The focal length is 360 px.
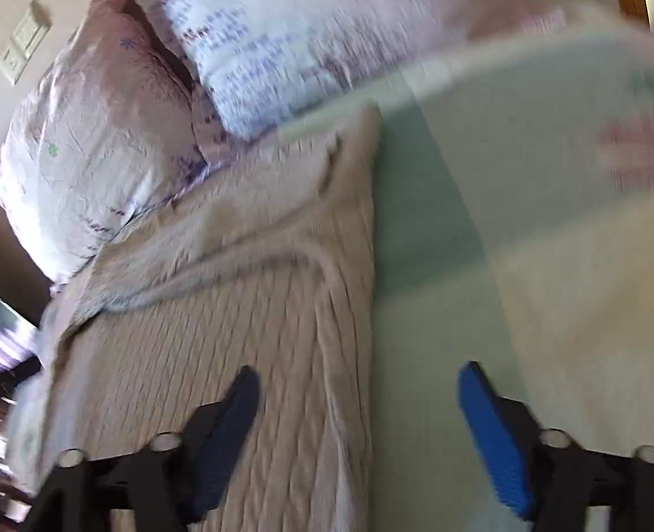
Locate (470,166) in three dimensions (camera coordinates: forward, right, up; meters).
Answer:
(0.211, 0.091, 0.065)

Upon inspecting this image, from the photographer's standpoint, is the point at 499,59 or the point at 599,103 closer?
the point at 599,103

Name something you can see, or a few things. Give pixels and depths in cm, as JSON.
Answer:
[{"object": "pastel patchwork bedspread", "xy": [591, 307], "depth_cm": 11.7}]

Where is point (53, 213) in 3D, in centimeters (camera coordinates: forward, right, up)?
(49.2, -48.9, 9.8)

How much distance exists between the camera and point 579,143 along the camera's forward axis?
174mm

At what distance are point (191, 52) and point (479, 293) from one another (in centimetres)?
45.2

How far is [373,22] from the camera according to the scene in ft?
1.05

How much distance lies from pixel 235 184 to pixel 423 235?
0.866 feet

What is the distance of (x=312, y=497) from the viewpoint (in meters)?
0.13

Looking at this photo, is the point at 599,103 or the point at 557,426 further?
the point at 599,103

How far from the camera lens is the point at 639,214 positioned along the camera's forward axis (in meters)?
0.12

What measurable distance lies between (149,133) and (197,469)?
0.50 metres

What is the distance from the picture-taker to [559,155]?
177 mm

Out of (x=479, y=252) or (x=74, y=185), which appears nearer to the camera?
(x=479, y=252)

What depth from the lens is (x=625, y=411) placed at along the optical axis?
8.5 centimetres

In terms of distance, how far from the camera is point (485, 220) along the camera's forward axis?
0.18 metres

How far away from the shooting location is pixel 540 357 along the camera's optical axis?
11.8 centimetres

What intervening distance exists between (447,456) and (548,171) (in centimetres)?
16.5
